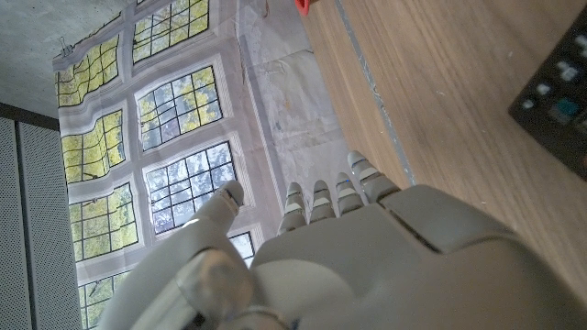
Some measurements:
Question: Can you tell me whether the surface at column 222, row 87 or the surface at column 350, row 48 is closer to the camera?
Answer: the surface at column 350, row 48

Question: the depth at the surface at column 264, row 99? Give it in centimetres.
Answer: 56.6 centimeters

Question: The surface at column 509, row 152 closer than the surface at column 169, row 57?
Answer: yes

Question: Estimate how far from the lens the surface at column 120, row 260 is. Give it in centimetres.
Answer: 59.9 centimeters

Question: Based on this photo, what's the distance between the surface at column 509, row 152 and the surface at column 222, row 87? Give it in centimetres.
Answer: 60.4 centimeters

Question: the depth at the surface at column 274, row 61? Give it in centimetres.
Answer: 58.2 centimeters

Question: Could you work out the distance between the surface at column 274, row 61 and the surface at column 264, row 99? Give it in centimetres.
Answer: 10.8 centimeters

